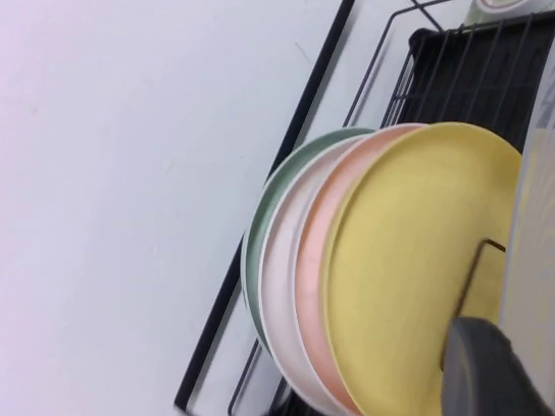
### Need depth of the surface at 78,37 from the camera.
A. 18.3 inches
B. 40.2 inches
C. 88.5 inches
A

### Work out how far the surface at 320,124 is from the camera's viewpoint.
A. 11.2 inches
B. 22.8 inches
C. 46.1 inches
B

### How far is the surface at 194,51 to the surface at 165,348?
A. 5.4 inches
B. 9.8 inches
B

